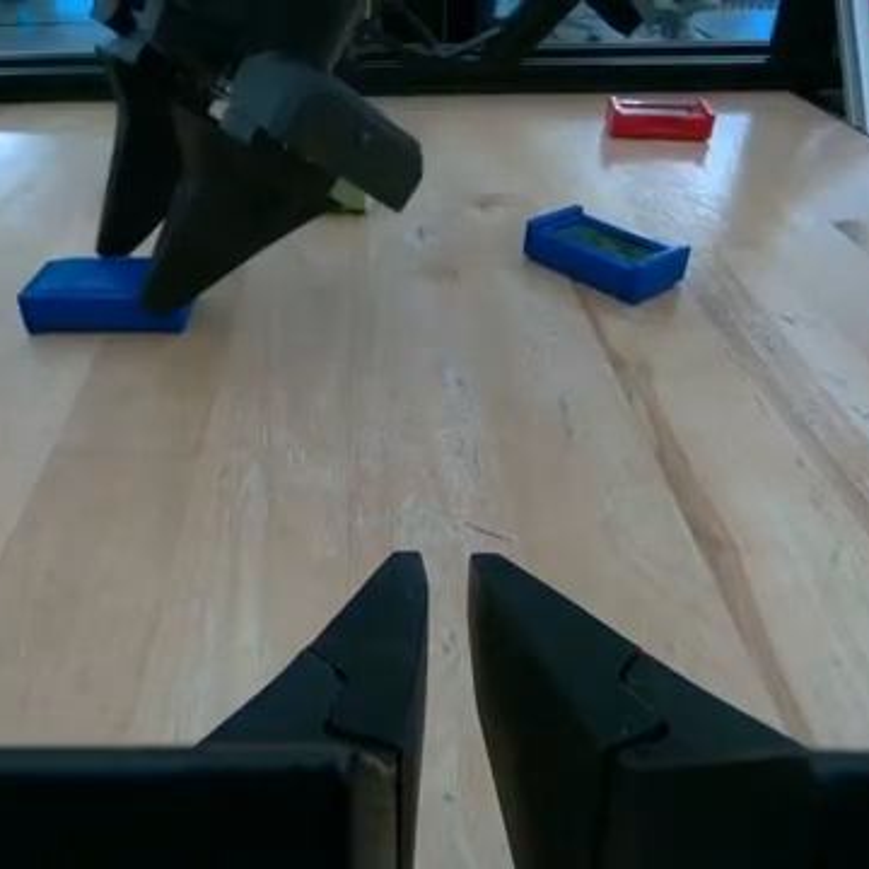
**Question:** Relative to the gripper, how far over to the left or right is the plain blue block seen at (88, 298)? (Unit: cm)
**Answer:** 11.7 centimeters left

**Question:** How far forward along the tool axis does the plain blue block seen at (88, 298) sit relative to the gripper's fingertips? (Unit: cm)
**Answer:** 19.6 centimeters

